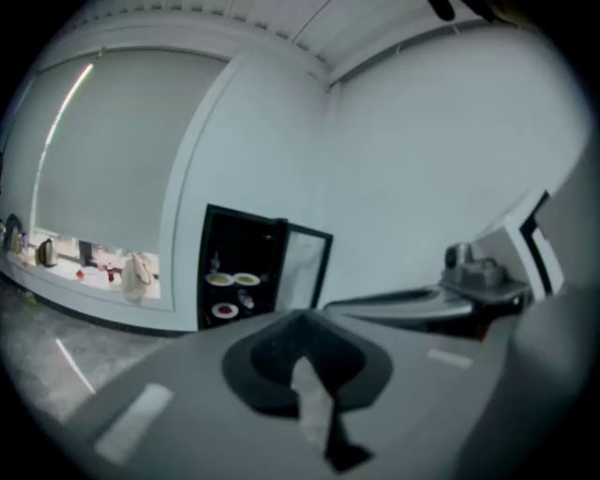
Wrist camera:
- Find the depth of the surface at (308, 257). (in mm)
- It's 933 millimetres away.
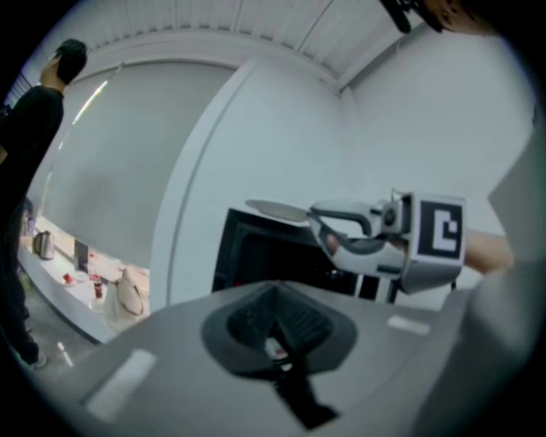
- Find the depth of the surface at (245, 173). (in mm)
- It's 596 millimetres away.
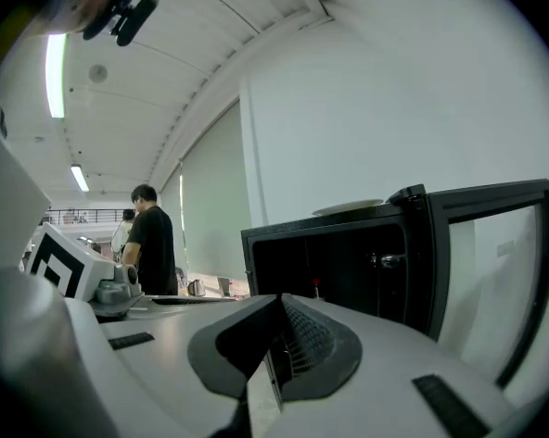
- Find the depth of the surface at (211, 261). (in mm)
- It's 1454 millimetres away.
